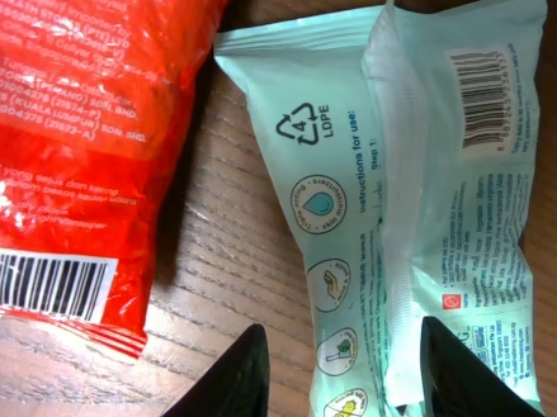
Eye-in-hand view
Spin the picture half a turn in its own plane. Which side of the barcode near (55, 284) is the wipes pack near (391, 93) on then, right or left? left
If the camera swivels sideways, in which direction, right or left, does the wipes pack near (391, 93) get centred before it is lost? right
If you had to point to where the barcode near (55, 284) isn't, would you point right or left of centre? right
